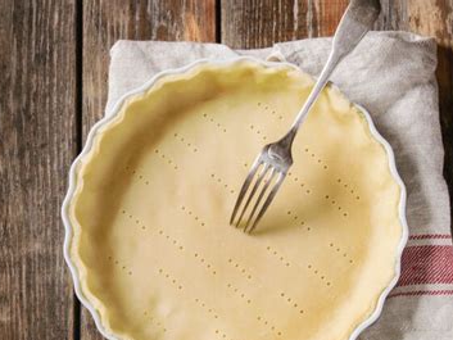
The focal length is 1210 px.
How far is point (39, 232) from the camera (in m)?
1.03
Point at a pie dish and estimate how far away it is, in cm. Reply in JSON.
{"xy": [212, 263], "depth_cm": 96.3}
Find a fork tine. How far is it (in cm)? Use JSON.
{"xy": [244, 189], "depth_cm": 93.6}
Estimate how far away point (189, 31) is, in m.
1.04
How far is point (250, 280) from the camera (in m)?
0.96
